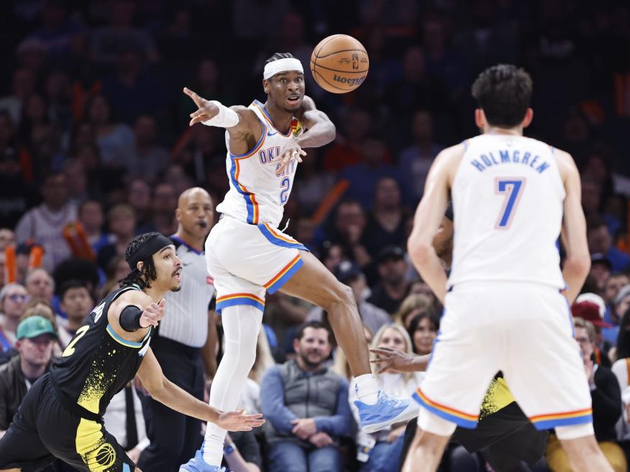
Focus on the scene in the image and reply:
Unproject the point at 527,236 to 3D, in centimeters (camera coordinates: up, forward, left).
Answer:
(0, 1000, -103)

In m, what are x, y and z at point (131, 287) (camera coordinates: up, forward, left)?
(-0.32, 12.81, 1.14)

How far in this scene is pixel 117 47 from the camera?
96.5 ft

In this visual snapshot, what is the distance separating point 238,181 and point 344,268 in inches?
354

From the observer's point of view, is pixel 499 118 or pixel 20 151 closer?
pixel 499 118

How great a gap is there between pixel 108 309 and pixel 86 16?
1885 cm

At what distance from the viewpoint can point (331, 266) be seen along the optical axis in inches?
899

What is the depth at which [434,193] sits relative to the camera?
1019cm

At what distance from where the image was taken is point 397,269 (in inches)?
886

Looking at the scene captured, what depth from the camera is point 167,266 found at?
13.2 meters

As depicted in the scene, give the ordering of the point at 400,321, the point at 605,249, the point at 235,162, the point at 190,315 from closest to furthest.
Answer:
the point at 235,162
the point at 190,315
the point at 400,321
the point at 605,249

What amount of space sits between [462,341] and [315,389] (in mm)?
8588

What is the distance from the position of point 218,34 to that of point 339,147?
14.4 ft

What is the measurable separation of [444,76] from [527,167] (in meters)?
19.9

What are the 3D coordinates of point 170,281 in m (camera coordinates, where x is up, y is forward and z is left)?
(-0.30, 13.24, 0.93)

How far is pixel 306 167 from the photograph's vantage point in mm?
26656

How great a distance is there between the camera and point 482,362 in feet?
32.4

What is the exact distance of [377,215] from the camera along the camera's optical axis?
82.4 feet

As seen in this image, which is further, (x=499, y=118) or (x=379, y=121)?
(x=379, y=121)

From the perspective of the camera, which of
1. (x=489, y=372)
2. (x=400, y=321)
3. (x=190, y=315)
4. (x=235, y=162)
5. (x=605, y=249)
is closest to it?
(x=489, y=372)

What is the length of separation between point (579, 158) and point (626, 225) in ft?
7.31

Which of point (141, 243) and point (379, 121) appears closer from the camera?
point (141, 243)

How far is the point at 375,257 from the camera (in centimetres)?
2456
